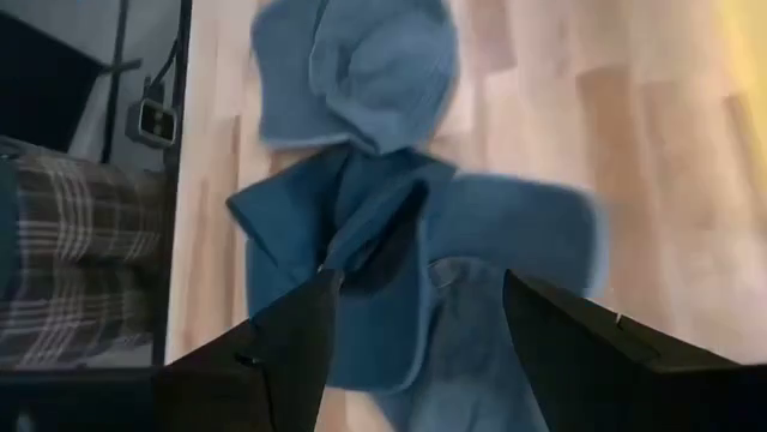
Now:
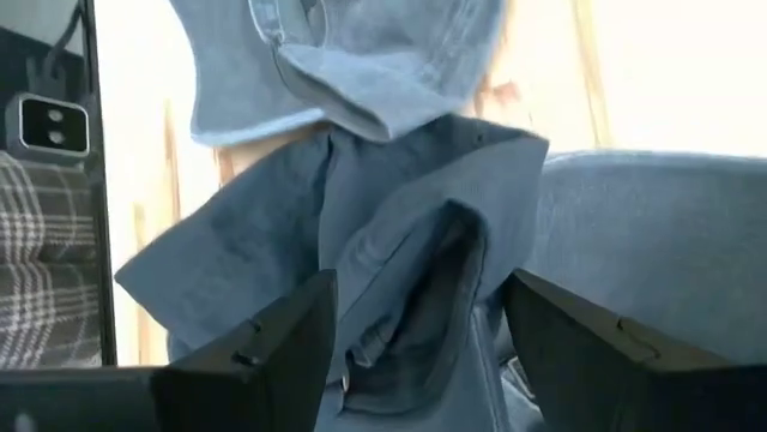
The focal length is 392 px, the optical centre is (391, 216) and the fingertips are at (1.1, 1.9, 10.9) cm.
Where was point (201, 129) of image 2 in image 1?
[266, 136]
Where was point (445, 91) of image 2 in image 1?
[411, 136]
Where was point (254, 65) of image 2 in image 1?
[305, 105]
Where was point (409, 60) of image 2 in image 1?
[396, 117]
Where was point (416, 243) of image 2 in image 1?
[395, 203]
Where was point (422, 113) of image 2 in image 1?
[399, 145]
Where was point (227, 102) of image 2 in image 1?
[286, 124]
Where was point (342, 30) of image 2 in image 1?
[362, 96]
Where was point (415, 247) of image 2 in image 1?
[394, 205]
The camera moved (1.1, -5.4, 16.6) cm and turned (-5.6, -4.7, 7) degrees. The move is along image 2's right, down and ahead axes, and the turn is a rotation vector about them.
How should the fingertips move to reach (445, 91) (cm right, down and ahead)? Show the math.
Same point in image 1: (411, 136)
Lens distortion: small, but there's too little parallax to triangulate reliably
Depth ~ 18.2 cm
Right of the camera = (x - centre x) * depth / focal length = (445 - 391) * 18.2 / 392 = 2.5 cm
Down from the camera = (y - centre y) * depth / focal length = (91 - 216) * 18.2 / 392 = -5.8 cm
From the fingertips = (right, down, depth) - fingertips = (2.5, -5.8, 18.2) - (1.1, 1.9, 10.9) = (1.4, -7.7, 7.3) cm
Between the fingers? no
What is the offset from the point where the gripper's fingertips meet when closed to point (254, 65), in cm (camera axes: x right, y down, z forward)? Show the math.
Same point in image 1: (305, 105)
Lens distortion: small
Corrected for the turn = (305, 105) rotated by (5.6, 4.7, -7) degrees = (321, 74)
Disparity in x = 321 - 254 = 67 px
Pixels from centre = 321 - 391 = -70 px
Depth = (focal length * move right - pixels from centre * move ahead) / disparity = (392 * 1.1 - (-70) * 16.6) / 67 = (431.2 - (-1162)) / 67 = 1593.2 / 67 = 23.8 cm
Right of the camera = (x - centre x) * depth / focal length = (254 - 391) * 23.8 / 392 = -8.3 cm
Down from the camera = (y - centre y) * depth / focal length = (65 - 216) * 23.8 / 392 = -9.2 cm
From the fingertips = (right, down, depth) - fingertips = (-8.3, -9.2, 23.8) - (1.1, 1.9, 10.9) = (-9.4, -11.1, 12.9) cm
Between the fingers? no
